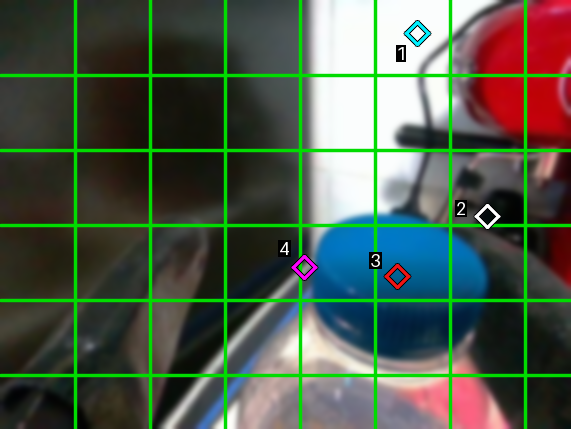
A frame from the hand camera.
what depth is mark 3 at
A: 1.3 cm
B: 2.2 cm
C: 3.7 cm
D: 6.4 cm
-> D
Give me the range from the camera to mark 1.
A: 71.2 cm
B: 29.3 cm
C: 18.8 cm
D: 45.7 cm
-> D
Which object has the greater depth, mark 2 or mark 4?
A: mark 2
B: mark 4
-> B
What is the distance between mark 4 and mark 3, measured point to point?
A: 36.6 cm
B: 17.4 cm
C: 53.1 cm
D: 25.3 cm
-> C
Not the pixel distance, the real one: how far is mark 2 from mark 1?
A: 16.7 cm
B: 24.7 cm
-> B
